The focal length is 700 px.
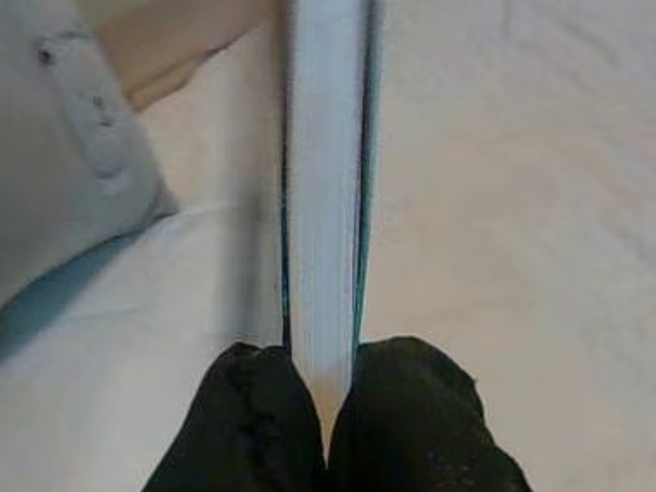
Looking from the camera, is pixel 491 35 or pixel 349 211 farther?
pixel 491 35

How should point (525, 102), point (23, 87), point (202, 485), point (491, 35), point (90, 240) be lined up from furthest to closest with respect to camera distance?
point (491, 35) > point (525, 102) > point (90, 240) > point (23, 87) > point (202, 485)

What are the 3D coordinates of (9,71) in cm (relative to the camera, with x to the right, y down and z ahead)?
(-14.5, -7.9, 31.3)

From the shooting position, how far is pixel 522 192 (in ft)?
1.743

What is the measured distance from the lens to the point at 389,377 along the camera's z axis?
0.265 feet

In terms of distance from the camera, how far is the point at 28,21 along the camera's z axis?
1.084 feet

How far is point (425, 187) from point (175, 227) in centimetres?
18.7

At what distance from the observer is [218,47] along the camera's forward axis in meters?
0.716

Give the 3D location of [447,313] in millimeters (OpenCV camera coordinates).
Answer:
(69, 40, 418)

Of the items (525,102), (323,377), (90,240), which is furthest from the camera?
(525,102)

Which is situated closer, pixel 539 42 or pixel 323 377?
pixel 323 377

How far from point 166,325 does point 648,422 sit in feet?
0.840

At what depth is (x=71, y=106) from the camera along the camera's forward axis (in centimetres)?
35.0

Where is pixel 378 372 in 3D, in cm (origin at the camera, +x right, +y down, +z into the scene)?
(0.6, 1.5, 8.2)

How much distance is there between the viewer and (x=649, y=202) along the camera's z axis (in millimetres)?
532

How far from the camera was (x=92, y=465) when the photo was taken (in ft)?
1.006

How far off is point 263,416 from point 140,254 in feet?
1.232

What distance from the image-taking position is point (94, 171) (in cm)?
37.1

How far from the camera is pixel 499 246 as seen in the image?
1.561ft

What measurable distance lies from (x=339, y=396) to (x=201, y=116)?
20.84 inches

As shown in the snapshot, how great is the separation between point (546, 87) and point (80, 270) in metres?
0.468

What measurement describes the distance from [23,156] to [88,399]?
0.400ft

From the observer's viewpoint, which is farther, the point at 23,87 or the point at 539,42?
the point at 539,42
